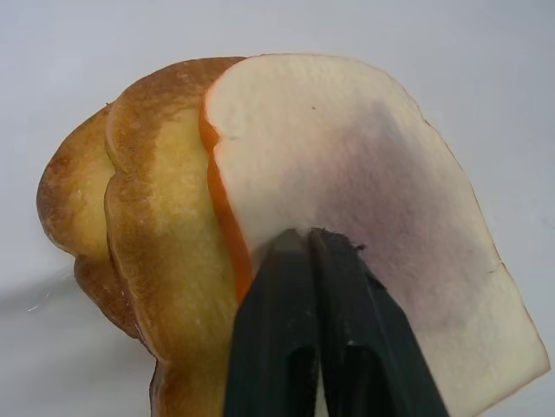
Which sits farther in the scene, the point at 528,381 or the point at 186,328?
the point at 528,381

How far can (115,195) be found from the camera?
97mm

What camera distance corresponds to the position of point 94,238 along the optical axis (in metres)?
0.102

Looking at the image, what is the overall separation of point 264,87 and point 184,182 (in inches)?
1.56

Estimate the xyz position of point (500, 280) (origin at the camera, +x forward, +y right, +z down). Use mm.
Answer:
(117, 77, 23)

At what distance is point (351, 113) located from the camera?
118 millimetres

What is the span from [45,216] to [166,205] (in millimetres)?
46

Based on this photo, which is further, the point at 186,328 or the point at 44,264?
the point at 44,264

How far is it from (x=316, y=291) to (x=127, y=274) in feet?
0.166

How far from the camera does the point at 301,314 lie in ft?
0.203

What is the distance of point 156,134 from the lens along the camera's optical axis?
4.11 inches

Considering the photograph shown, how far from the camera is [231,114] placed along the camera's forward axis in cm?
10.3

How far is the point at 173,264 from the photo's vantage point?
0.094 m

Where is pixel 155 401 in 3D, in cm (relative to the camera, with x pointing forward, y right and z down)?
(8.6, -3.1, 4.7)

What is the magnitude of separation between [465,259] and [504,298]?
1.9cm

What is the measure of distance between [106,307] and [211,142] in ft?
0.185

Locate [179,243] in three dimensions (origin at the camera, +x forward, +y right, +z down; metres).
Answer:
(0.095, -0.027, 0.008)

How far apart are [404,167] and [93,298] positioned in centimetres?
10.8

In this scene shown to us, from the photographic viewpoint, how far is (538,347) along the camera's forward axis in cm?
11.4

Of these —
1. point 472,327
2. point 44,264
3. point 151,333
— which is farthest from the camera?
point 44,264

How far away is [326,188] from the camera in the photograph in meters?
0.105

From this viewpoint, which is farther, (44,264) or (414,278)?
(44,264)

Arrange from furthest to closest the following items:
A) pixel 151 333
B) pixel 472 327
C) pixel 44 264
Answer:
pixel 44 264 > pixel 472 327 > pixel 151 333
